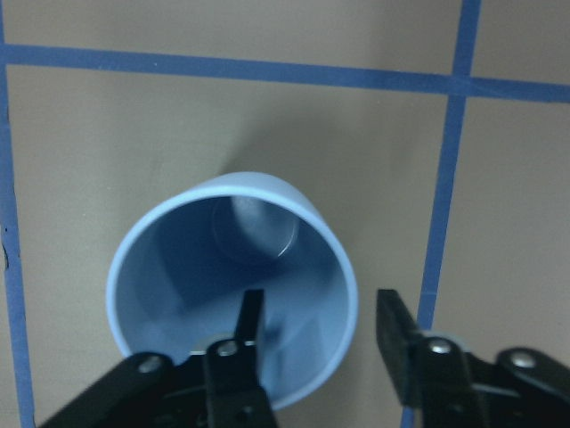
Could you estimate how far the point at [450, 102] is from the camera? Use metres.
0.223 metres.

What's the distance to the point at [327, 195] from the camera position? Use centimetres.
22.8 centimetres.

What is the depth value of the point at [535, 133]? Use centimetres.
22.4 centimetres.

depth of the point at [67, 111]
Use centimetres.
22.0 centimetres.

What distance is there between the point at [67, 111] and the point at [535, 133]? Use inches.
9.9 inches.

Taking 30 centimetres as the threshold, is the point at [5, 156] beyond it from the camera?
No.

